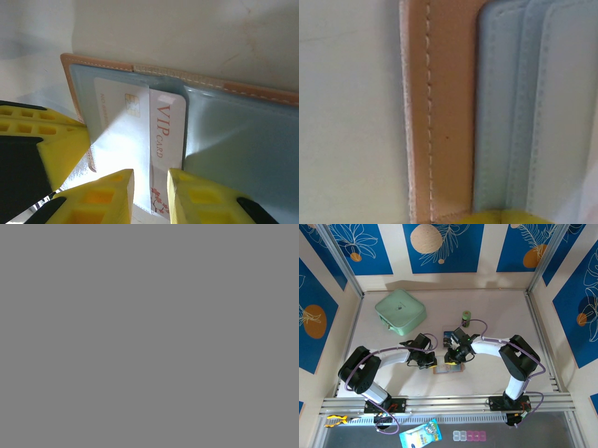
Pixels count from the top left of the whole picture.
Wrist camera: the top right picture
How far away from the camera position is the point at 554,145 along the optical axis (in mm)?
90

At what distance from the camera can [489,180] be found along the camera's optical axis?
0.087m

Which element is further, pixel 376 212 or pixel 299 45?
pixel 376 212

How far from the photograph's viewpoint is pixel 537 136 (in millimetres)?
86

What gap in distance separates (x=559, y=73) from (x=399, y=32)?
31 mm

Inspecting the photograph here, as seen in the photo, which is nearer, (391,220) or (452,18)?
(452,18)

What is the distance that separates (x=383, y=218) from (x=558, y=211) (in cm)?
4.0

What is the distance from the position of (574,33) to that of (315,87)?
46mm

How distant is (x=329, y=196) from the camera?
0.265 ft

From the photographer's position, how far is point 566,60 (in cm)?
8.0

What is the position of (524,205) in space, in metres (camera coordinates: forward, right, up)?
(0.095, 0.016, -0.020)

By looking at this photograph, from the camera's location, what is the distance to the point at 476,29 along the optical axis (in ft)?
0.235

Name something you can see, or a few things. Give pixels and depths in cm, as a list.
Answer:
- card holder [437,104]: 7.6 cm

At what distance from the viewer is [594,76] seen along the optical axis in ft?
0.280

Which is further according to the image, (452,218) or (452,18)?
(452,218)

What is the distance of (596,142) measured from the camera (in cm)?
9.5

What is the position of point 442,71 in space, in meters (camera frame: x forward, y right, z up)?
(0.073, -0.001, 0.007)
